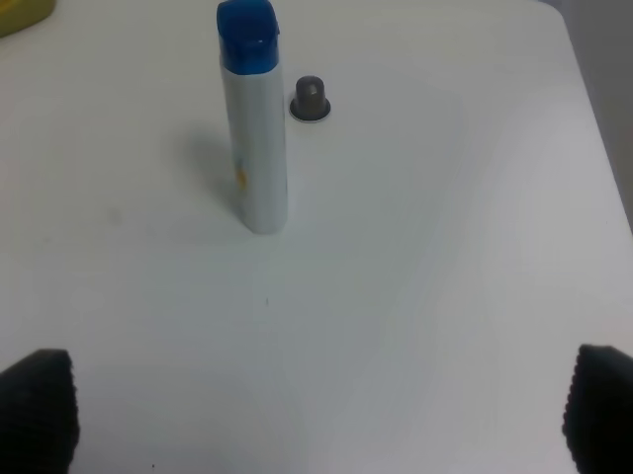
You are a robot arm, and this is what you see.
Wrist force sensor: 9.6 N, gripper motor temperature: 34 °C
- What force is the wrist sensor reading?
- 9.6 N
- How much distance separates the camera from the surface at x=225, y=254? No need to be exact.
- Around 17 in.
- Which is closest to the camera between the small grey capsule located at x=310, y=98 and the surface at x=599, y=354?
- I'd say the surface at x=599, y=354.
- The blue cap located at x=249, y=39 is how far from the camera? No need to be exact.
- 12 in from the camera.
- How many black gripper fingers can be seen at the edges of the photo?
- Two black gripper fingers can be seen.
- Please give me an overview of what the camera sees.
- The camera looks down at a pale, mostly empty surface. Near the top are a white cylindrical container with a blue top and, beside it, a small dark grey object with a wider base. Part of something yellow shows in the top left corner, and dark gripper parts show at the lower left and right.
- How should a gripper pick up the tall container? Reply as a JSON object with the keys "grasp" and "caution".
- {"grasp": "Close the jaws around the middle of the body from both sides", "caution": "Grip gently and don't pull on the top, as it may come off"}
